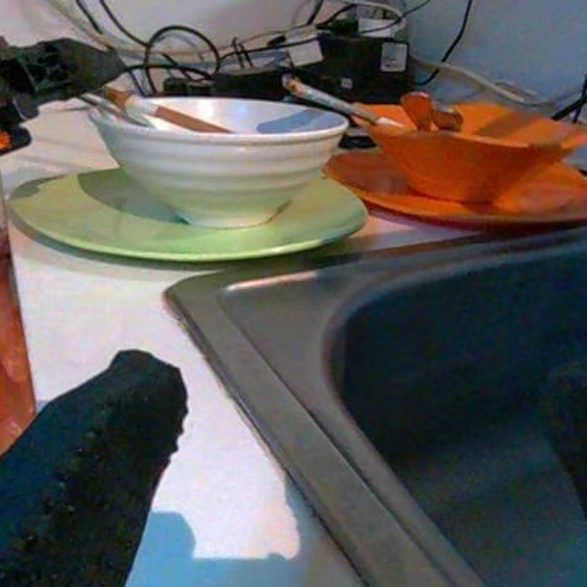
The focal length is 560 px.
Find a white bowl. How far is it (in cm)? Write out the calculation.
Pixel: (218, 179)
Edge pixels: (114, 157), (321, 168)
Size in pixels = √((321 - 114)² + (168 - 157)²) = 207 px
Physical size ≈ 12.3 cm
Distance = focal length · physical size / size in pixels = 560 · 12.3 / 207 = 33.3 cm
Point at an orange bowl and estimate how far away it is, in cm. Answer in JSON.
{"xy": [502, 146], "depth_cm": 38.8}
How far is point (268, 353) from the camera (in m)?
0.249
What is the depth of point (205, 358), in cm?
24.4
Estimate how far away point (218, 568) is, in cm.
15.2
